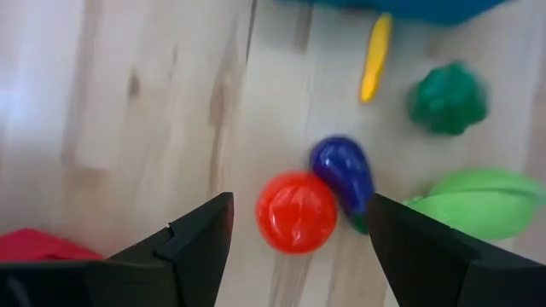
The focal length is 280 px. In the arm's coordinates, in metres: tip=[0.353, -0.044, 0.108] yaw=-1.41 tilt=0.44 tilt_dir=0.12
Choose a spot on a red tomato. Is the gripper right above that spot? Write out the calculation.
Red tomato: at (296, 211)
Where the gripper would land: (288, 195)
Gap right in the image ~ 0.005 m
Gap up in the image ~ -0.011 m
Image right, in the arm's axes = (cos(yaw), sin(yaw)) = (cos(-1.41), sin(-1.41)) = (0.160, -0.987)
Image up, in the arm's axes = (-sin(yaw), cos(yaw)) = (0.987, 0.160)
Move = gap right * image right + gap up * image up = 0.005 * (0.160, -0.987) + (-0.011) * (0.987, 0.160) = (-0.010, -0.007) m
Goal = tip + move = (0.353, -0.044) + (-0.010, -0.007) = (0.343, -0.051) m
Distance to move = sqrt((-0.010)**2 + (-0.007)**2) = 0.012 m
Lined up (within 0.02 m)? 0.012 < 0.02, so yes
